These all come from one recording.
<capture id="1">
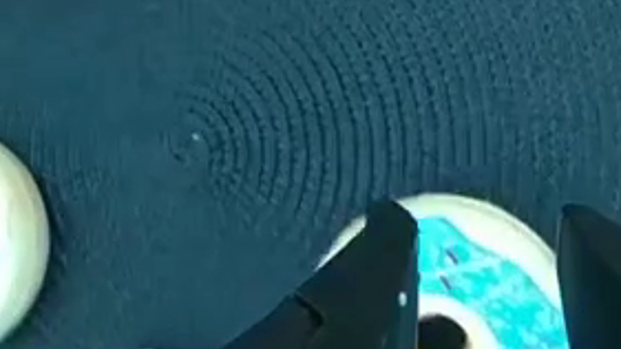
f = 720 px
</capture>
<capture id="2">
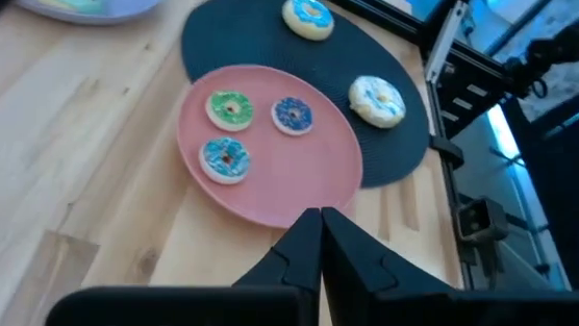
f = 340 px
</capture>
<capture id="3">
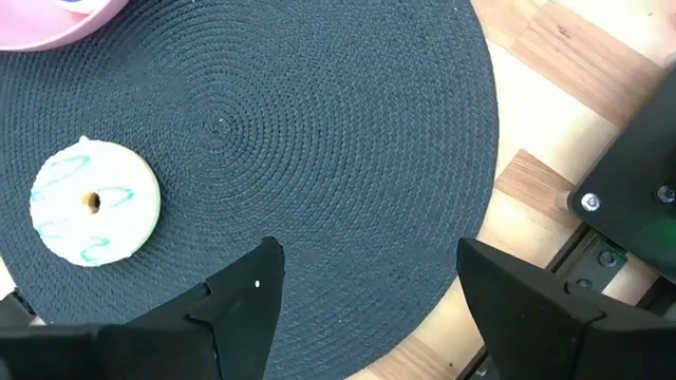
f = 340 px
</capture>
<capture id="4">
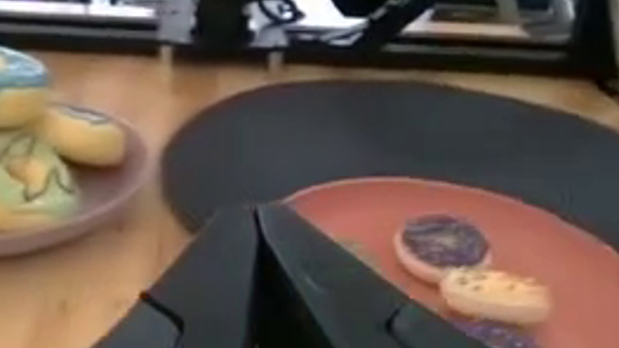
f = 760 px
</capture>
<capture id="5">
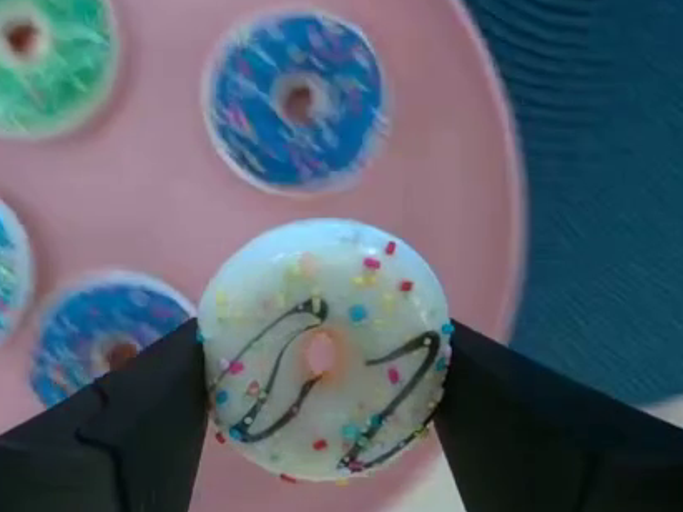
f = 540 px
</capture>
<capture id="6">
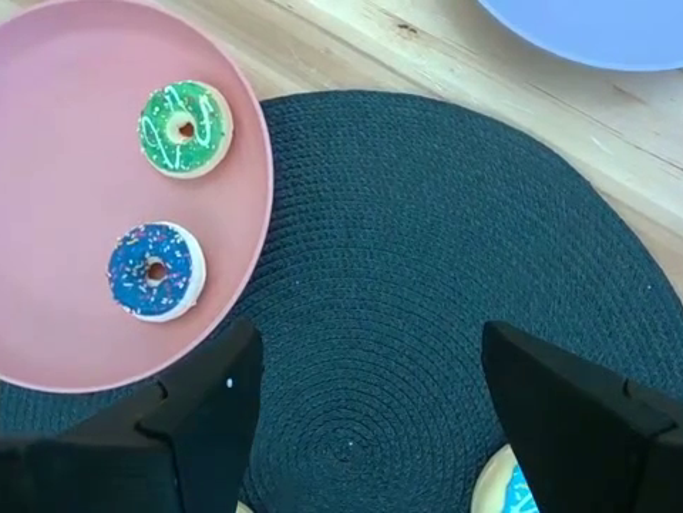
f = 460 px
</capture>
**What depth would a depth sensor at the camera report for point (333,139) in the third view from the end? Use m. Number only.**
0.597

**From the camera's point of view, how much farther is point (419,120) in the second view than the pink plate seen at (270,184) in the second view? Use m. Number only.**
0.190

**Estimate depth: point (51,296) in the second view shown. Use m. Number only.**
0.227

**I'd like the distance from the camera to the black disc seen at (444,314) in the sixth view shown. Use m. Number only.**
0.243

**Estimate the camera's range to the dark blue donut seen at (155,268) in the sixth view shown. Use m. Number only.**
0.231

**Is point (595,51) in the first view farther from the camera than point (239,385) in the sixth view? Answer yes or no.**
yes

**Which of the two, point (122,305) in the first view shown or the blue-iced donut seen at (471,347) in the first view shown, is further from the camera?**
point (122,305) in the first view shown

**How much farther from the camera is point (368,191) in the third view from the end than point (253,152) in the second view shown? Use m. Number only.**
0.106

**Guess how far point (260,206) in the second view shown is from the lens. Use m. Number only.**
0.317

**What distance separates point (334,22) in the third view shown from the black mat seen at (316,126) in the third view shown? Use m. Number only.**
0.071

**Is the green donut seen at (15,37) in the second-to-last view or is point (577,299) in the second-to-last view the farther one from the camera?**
point (577,299) in the second-to-last view

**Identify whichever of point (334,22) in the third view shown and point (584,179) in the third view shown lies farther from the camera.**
point (334,22) in the third view shown

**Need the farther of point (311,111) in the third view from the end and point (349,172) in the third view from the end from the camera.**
point (311,111) in the third view from the end

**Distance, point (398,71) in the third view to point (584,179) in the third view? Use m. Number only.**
0.128

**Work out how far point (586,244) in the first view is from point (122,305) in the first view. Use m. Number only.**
0.208

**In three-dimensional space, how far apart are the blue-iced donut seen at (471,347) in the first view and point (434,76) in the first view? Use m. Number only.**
0.084

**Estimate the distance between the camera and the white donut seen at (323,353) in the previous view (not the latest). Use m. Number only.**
0.089

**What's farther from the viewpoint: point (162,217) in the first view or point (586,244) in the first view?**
point (162,217) in the first view

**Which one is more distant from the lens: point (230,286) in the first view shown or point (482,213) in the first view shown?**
point (230,286) in the first view shown

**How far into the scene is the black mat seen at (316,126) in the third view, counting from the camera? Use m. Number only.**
0.232

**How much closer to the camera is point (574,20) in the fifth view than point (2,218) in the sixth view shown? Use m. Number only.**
0.063

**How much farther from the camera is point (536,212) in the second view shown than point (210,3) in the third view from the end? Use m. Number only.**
1.486

